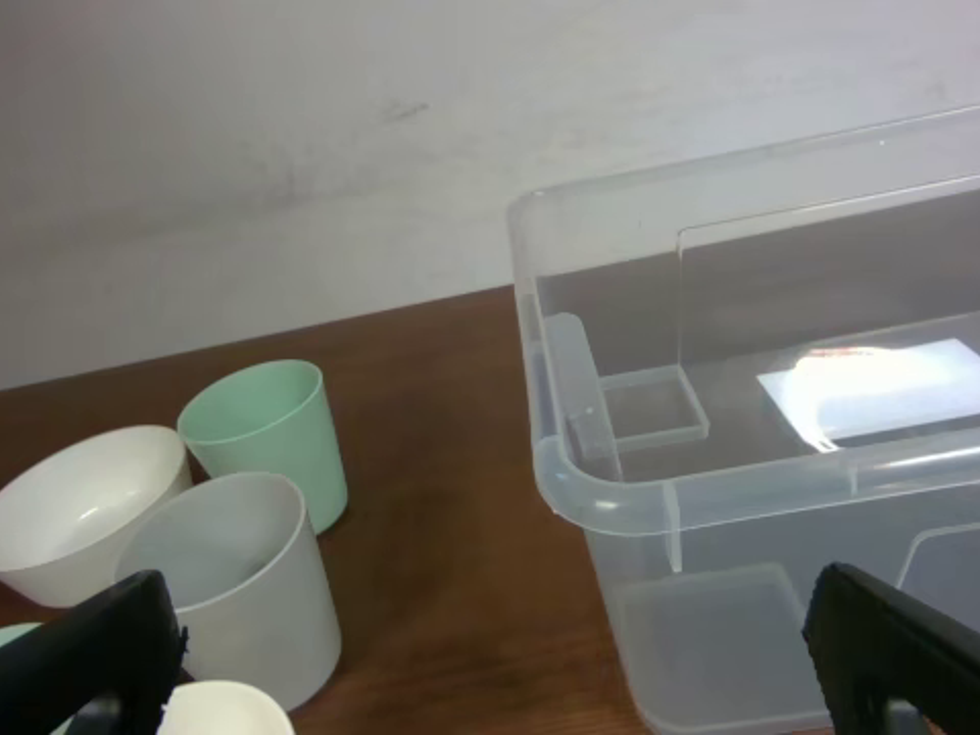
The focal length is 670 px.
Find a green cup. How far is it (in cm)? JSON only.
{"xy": [282, 439], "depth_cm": 32.5}
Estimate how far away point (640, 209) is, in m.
0.38
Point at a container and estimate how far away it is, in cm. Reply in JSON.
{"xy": [836, 313], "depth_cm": 41.9}
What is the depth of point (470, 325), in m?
0.56
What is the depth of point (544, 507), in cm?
35.7
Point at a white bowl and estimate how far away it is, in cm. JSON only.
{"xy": [52, 529], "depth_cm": 39.7}
